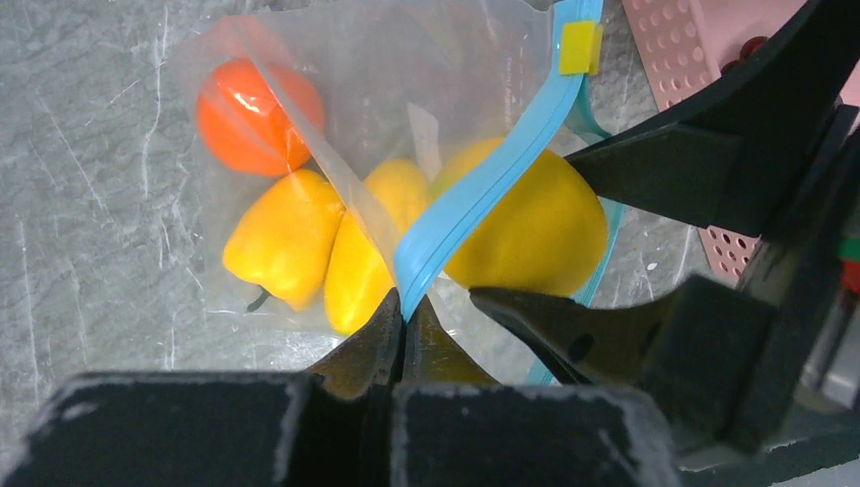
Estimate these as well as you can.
Looking at the yellow oblong fruit and the blue zipper strip, what sits nearer the lens is the blue zipper strip.
The yellow bell pepper measures 6 centimeters across.
From where the picture was taken, the yellow bell pepper is about 27 centimeters away.
